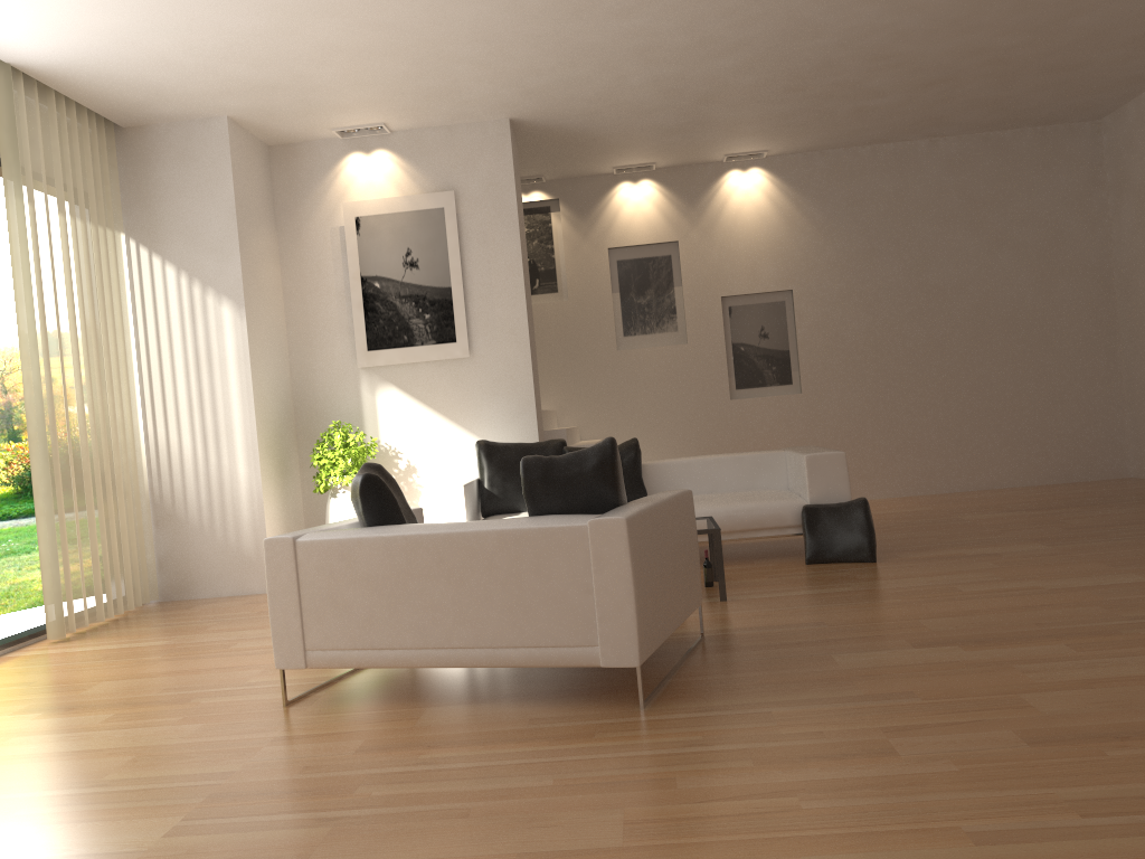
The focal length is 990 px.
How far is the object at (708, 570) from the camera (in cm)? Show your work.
Endpoints: (707, 549), (710, 587)
True span ~ 24.2 cm
Span in pixels = sqrt((710 - 707)**2 + (587 - 549)**2) = 38 px
Depth = focal length * true span / span in pixels = 990 * 24.2 / 38 = 630.5 cm
